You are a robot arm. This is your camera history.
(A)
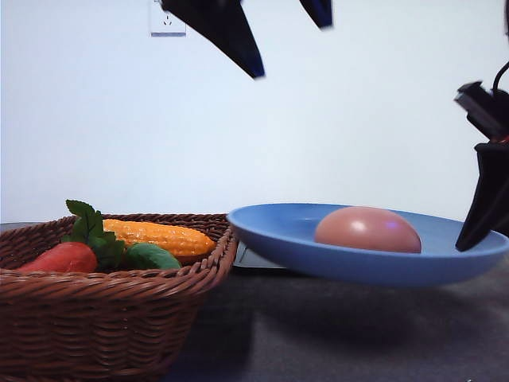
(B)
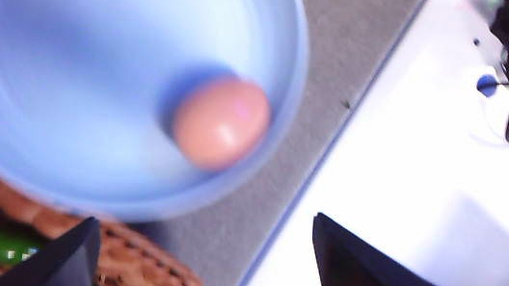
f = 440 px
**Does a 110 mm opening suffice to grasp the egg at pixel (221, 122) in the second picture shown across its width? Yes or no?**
Yes

